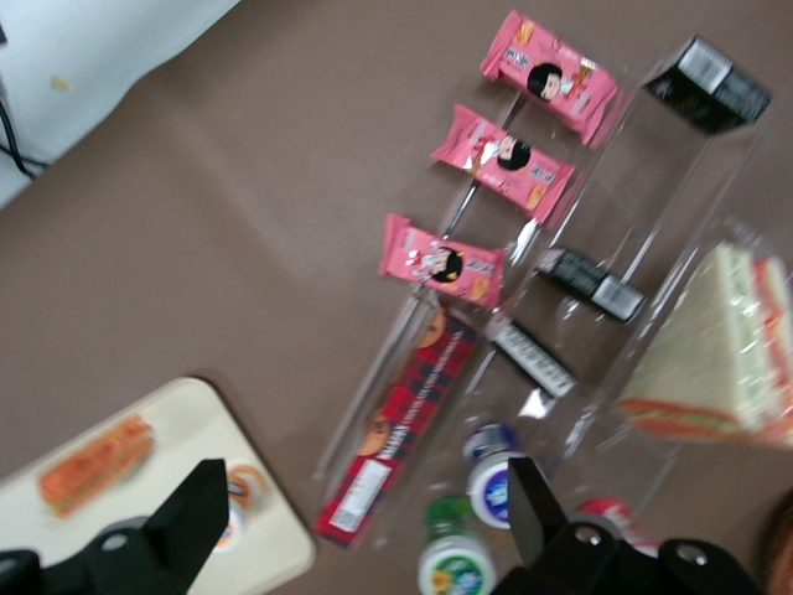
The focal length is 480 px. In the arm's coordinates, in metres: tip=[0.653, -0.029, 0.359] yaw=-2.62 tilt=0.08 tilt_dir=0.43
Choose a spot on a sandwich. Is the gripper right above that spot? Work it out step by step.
Sandwich: at (711, 378)
Spot straight below the gripper: (421, 307)
Error right in the picture ≈ 0.186 m
Error up in the picture ≈ -0.016 m
Picture right, in the arm's axes = (cos(yaw), sin(yaw)) = (cos(-2.62), sin(-2.62)) = (-0.867, -0.498)
Picture up, in the arm's axes = (-sin(yaw), cos(yaw)) = (0.498, -0.867)
Move = error right × picture right + error up × picture up = 0.186 × (-0.867, -0.498) + (-0.016) × (0.498, -0.867) = (-0.169, -0.079) m
Target = tip + move = (0.653, -0.029) + (-0.169, -0.079) = (0.484, -0.108) m
Length of the move = √((-0.169)² + (-0.079)²) = 0.187 m
Lined up (within 0.02 m)? 0.187 ≥ 0.02, so no
